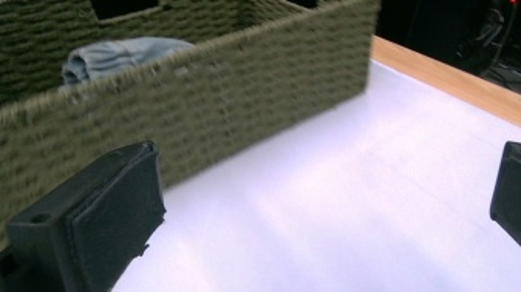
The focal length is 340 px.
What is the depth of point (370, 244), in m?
0.257
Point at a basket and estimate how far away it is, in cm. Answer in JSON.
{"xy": [274, 65], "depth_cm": 30.6}
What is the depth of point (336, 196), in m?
0.293
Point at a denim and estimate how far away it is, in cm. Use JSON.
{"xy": [104, 57], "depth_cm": 34.9}
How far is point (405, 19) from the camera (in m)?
1.343
